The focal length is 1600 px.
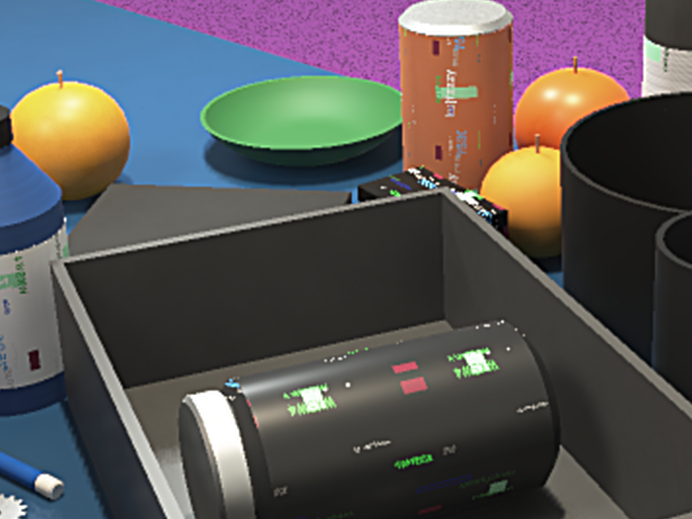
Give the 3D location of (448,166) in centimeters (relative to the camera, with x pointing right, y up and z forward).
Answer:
(5.9, 5.4, 92.0)

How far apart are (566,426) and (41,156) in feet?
1.318

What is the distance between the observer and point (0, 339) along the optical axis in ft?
2.456

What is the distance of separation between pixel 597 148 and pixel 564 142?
5.1 cm

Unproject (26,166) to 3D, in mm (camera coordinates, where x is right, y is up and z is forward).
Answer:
(-148, 43, 744)

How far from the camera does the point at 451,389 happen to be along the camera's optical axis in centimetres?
63.4

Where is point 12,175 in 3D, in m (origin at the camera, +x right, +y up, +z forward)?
(-0.152, 0.038, 0.735)

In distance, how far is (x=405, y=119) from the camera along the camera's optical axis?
931 mm

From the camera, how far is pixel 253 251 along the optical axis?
77.2 cm

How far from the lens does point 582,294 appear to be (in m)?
0.779

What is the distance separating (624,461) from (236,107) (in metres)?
0.508

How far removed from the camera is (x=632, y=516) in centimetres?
65.7

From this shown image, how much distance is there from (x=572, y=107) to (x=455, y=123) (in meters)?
0.081

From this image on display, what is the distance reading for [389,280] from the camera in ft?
2.642

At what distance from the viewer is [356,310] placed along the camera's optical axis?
80.5 cm

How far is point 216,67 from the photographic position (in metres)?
1.225
